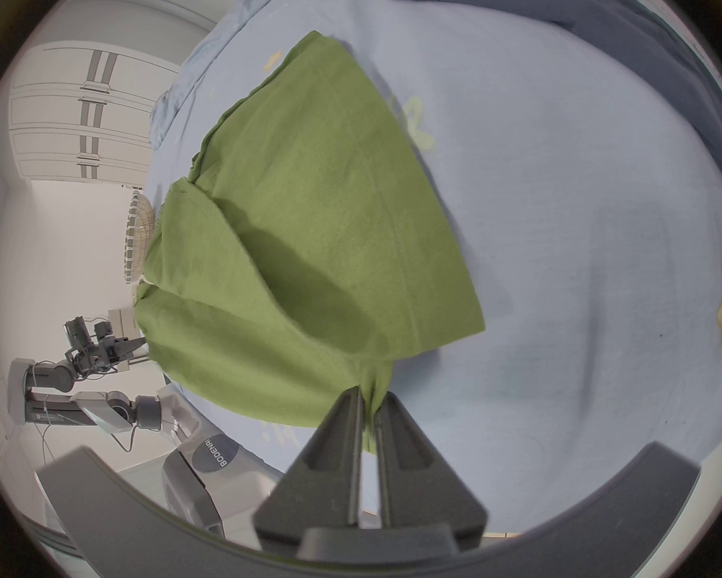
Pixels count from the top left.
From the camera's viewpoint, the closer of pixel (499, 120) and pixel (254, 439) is pixel (499, 120).
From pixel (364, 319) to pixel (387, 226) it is 4.2 centimeters.
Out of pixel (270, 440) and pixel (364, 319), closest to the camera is pixel (364, 319).
